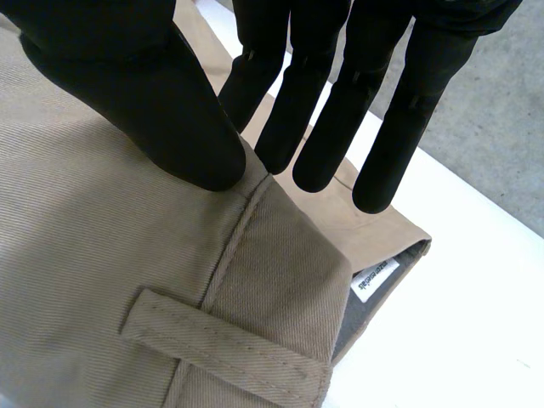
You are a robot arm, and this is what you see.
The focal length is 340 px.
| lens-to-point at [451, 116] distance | 0.579 m. |
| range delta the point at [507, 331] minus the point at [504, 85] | -0.236 m. |
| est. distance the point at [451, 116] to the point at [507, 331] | 0.404 m. |
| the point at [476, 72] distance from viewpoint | 0.539 m. |
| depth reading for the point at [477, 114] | 0.558 m. |
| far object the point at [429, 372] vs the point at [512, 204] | The point at [512, 204]. |
